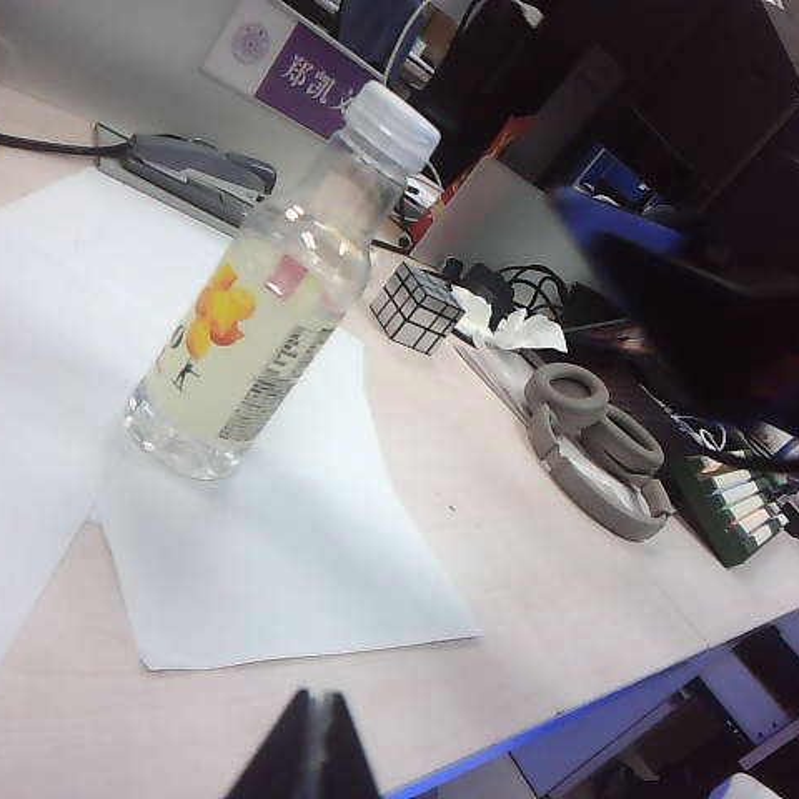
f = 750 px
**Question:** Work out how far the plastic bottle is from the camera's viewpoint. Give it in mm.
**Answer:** 319 mm

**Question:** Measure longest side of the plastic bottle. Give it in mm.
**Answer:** 202 mm

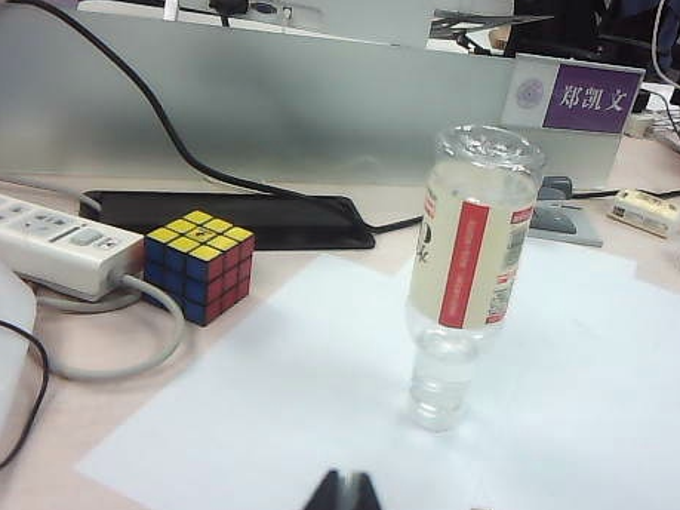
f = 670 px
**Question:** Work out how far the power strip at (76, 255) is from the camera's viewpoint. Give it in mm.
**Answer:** 482 mm

